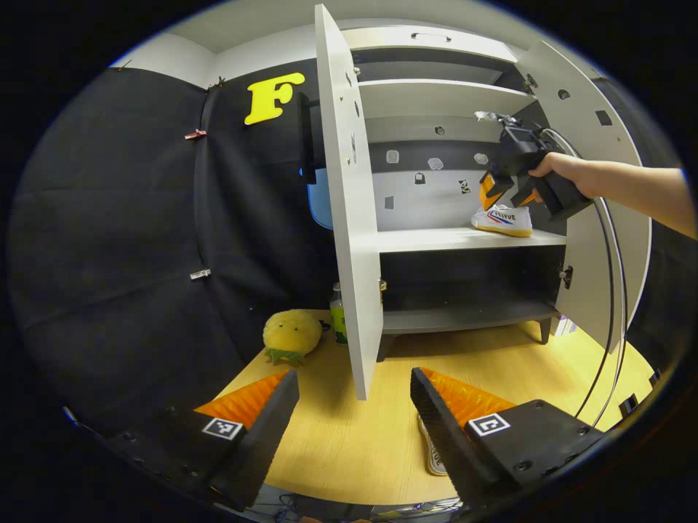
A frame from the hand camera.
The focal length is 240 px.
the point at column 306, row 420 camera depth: 359 mm
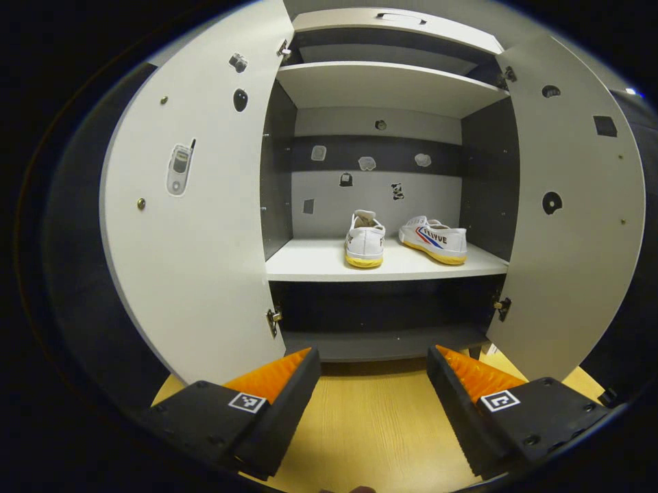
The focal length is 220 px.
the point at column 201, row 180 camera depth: 182 mm
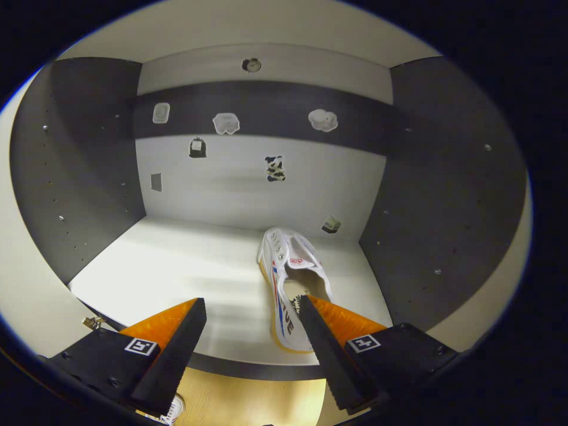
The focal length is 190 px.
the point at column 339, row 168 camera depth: 314 mm
